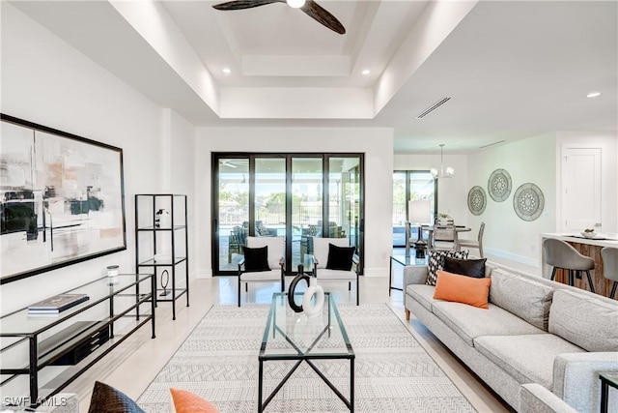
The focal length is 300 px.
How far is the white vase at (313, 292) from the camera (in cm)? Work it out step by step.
Edges: (316, 278), (304, 313)
Actual size ≈ 30.6 cm
Size in the image = √((316 − 304)² + (313 − 278)²) = 37 px
Distance from the camera = focal length × actual size / size in the image = 300 × 30.6 / 37 = 248.1 cm
